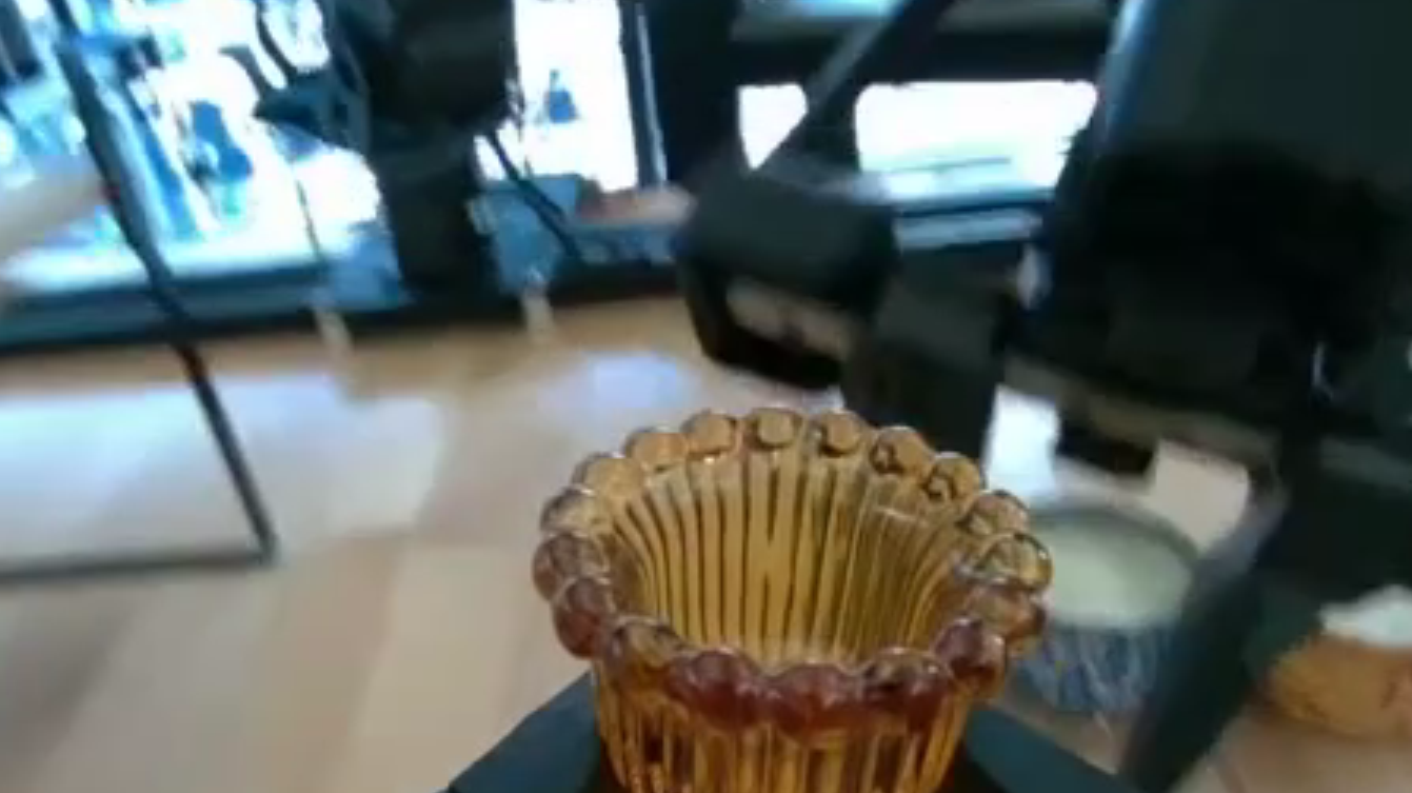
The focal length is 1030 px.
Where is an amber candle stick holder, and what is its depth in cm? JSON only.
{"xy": [788, 567], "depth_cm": 10.1}
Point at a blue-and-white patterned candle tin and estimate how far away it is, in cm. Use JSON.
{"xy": [1126, 554], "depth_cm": 27.8}
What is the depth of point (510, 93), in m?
0.494
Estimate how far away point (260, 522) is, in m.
0.372
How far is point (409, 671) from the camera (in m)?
0.321
